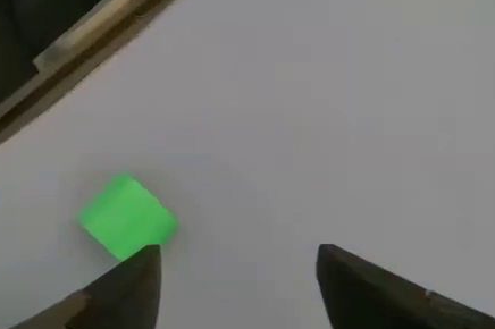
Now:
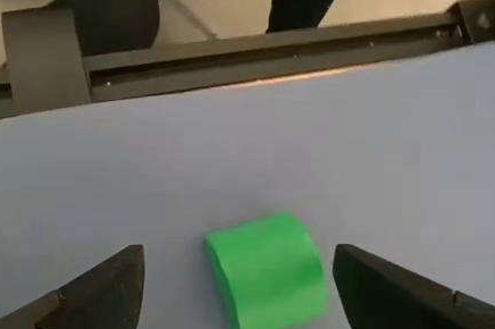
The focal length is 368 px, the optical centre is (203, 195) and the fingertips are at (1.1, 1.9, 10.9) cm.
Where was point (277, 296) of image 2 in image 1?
[134, 231]
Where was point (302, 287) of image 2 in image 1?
[145, 218]
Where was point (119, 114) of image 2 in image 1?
out of view
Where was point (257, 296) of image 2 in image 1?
[121, 238]
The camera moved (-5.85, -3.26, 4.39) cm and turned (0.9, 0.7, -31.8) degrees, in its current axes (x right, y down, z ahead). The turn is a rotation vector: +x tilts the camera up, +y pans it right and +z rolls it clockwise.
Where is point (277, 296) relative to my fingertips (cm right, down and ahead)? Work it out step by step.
Match in image 1: (134, 231)
Lens distortion: small
Without the rotation = (134, 231) rotated by (-0.9, -0.7, 31.8) degrees = (119, 193)
Disparity in x = 119 − 277 = -158 px
Pixels from centre = 119 − 203 = -84 px
Depth = (focal length × move right − pixels from centre × move ahead) / disparity = (368 × (-5.85) − (-84) × 4.39) / (-158) = (-2152.8 − (-368.76)) / (-158) = -1784.04 / (-158) = 11.3 cm
Right of the camera = (x − centre x) × depth / focal length = (277 − 203) × 11.3 / 368 = 2.3 cm
Down from the camera = (y − centre y) × depth / focal length = (296 − 195) × 11.3 / 368 = 3.1 cm
Offset = (right, down, depth) − fingertips = (2.3, 3.1, 11.3) − (1.1, 1.9, 10.9) = (1.2, 1.2, 0.4) cm
Between the fingers? maybe
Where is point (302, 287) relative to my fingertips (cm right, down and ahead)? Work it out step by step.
Match in image 1: (145, 218)
Lens distortion: small
Without the rotation = (145, 218) rotated by (-0.9, -0.7, 31.8) degrees = (136, 188)
Disparity in x = 136 − 302 = -166 px
Pixels from centre = 136 − 203 = -67 px
Depth = (focal length × move right − pixels from centre × move ahead) / disparity = (368 × (-5.85) − (-67) × 4.39) / (-166) = (-2152.8 − (-294.13)) / (-166) = -1858.67 / (-166) = 11.2 cm
Right of the camera = (x − centre x) × depth / focal length = (302 − 203) × 11.2 / 368 = 3.0 cm
Down from the camera = (y − centre y) × depth / focal length = (287 − 195) × 11.2 / 368 = 2.8 cm
Offset = (right, down, depth) − fingertips = (3.0, 2.8, 11.2) − (1.1, 1.9, 10.9) = (1.9, 0.9, 0.3) cm
Between the fingers? yes
